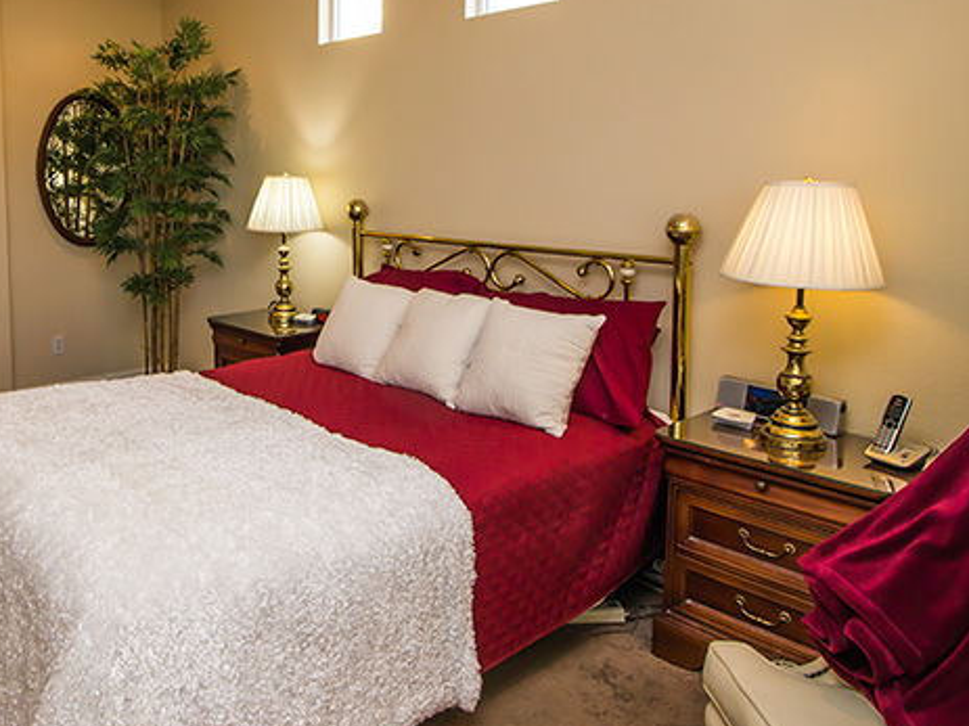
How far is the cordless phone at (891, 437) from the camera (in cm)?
237.1
